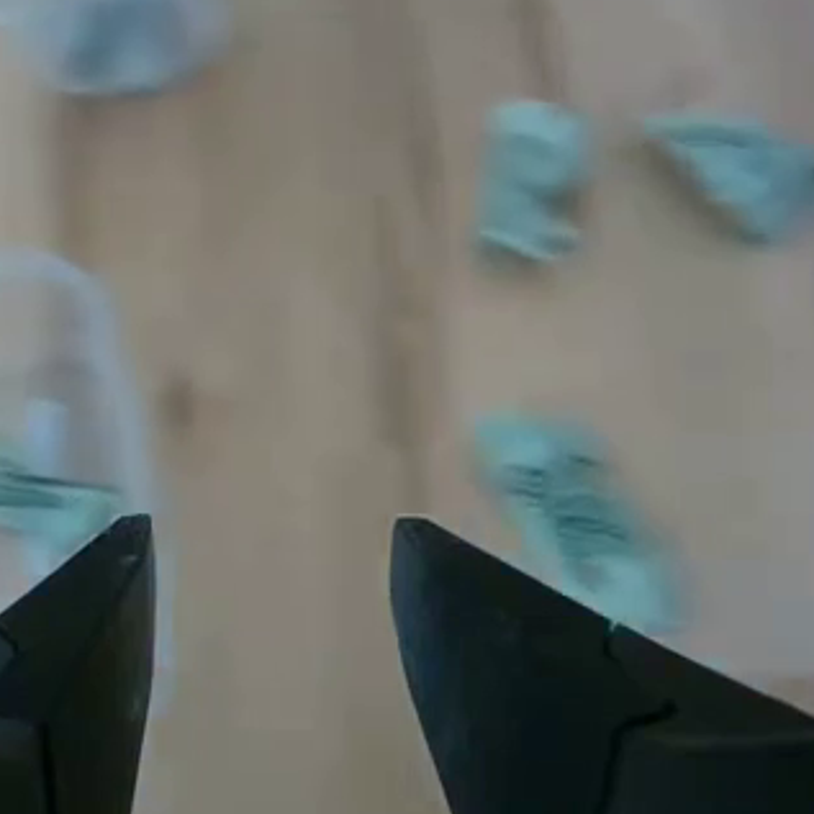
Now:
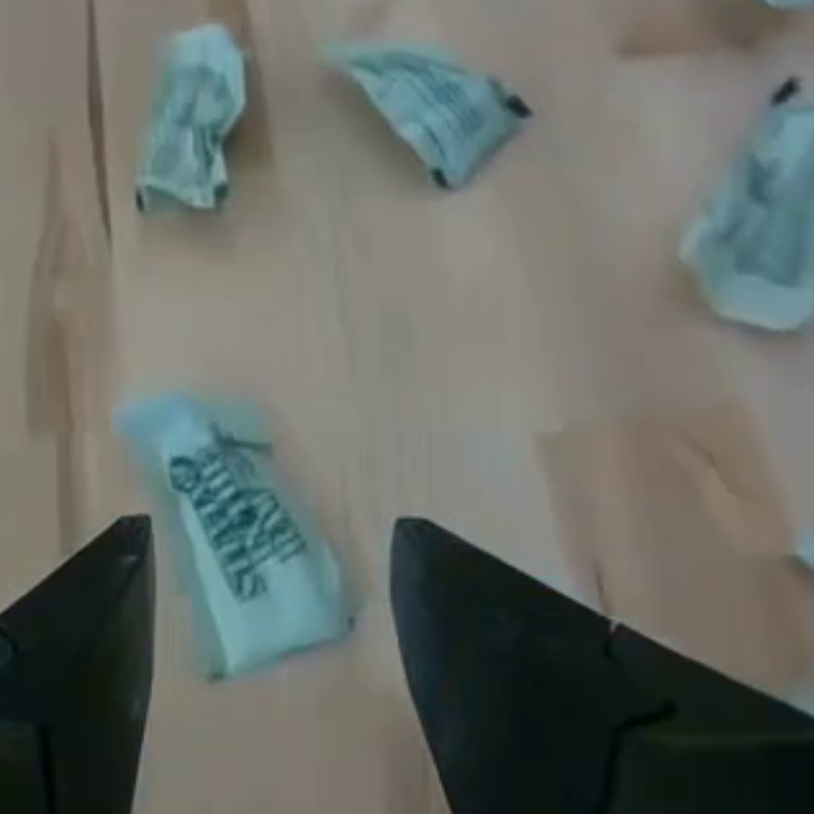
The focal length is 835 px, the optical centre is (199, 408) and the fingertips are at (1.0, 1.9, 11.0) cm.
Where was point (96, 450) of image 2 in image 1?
[437, 459]
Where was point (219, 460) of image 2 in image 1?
[567, 473]
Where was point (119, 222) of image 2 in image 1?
[454, 264]
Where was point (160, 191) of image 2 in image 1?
[497, 242]
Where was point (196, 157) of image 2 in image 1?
[533, 215]
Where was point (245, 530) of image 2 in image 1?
[588, 533]
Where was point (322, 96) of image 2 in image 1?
[640, 161]
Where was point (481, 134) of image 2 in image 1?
[793, 200]
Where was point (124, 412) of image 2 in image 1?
[468, 428]
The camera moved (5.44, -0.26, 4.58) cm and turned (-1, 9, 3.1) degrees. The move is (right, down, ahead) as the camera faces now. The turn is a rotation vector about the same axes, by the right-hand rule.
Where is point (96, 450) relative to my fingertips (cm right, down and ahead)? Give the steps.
Same point in image 1: (437, 459)
Lens distortion: small
With the camera's turn undone = (437, 459) rotated by (1, -9, -3.1) degrees = (302, 434)
Disparity in x = 302 − 96 = 206 px
Pixels from centre = 302 − 199 = 103 px
Depth = (focal length × move right − pixels from centre × move ahead) ÷ disparity = (835 × 5.44 − 103 × 4.58) ÷ 206 = (4542.4 − 471.74) ÷ 206 = 4070.66 ÷ 206 = 19.8 cm
Right of the camera = (x − centre x) × depth ÷ focal length = (96 − 199) × 19.8 ÷ 835 = -2.4 cm
Down from the camera = (y − centre y) × depth ÷ focal length = (450 − 408) × 19.8 ÷ 835 = 1.0 cm
From the fingertips = (right, down, depth) − fingertips = (-2.4, 1.0, 19.8) − (1.0, 1.9, 11.0) = (-3.4, -0.9, 8.8) cm
Between the fingers? no
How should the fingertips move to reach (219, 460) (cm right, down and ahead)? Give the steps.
Same point in image 1: (567, 473)
Lens distortion: small
With the camera's turn undone = (567, 473) rotated by (1, -9, -3.1) degrees = (422, 440)
Disparity in x = 422 − 219 = 203 px
Pixels from centre = 422 − 199 = 223 px
Depth = (focal length × move right − pixels from centre × move ahead) ÷ disparity = (835 × 5.44 − 223 × 4.58) ÷ 203 = (4542.4 − 1021.34) ÷ 203 = 3521.06 ÷ 203 = 17.3 cm
Right of the camera = (x − centre x) × depth ÷ focal length = (219 − 199) × 17.3 ÷ 835 = 0.4 cm
Down from the camera = (y − centre y) × depth ÷ focal length = (460 − 408) × 17.3 ÷ 835 = 1.1 cm
From the fingertips = (right, down, depth) − fingertips = (0.4, 1.1, 17.3) − (1.0, 1.9, 11.0) = (-0.6, -0.8, 6.3) cm
Between the fingers? no
